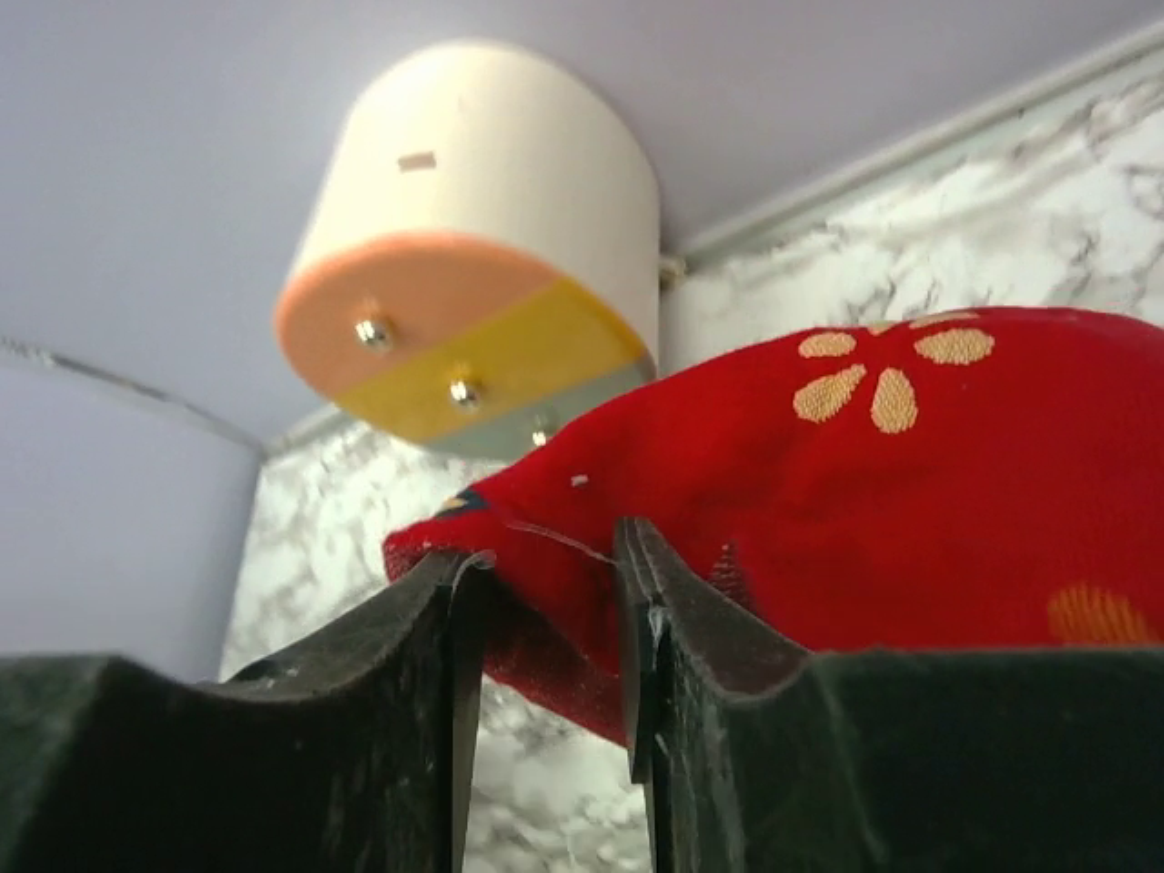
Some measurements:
For the cylinder near (475, 239), the width is 216 millimeters.
